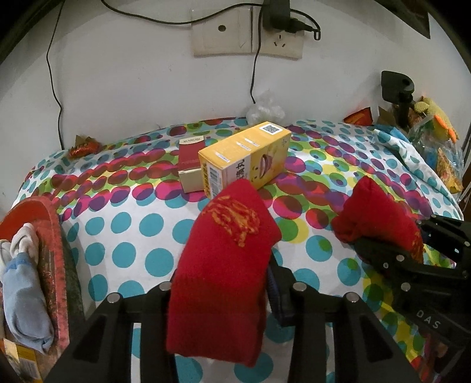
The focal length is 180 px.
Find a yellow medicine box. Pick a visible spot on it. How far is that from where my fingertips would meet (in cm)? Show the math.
Where the fingertips would meet: at (232, 250), depth ≈ 13.1 cm
Yellow medicine box: at (252, 154), depth ≈ 13.4 cm
Ahead = object depth − fingertip depth = 13.4 − 13.1 = 0.3 cm
Right of the fingertips ≈ 1.6 cm
Down from the fingertips ≈ -7.2 cm
Distance = √(ahead² + right² + down²) = √(0.3² + 1.6² + (-7.2)²) = 7.4 cm
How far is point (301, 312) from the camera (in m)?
0.061
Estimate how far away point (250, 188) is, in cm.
11.5
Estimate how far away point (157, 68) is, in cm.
19.4
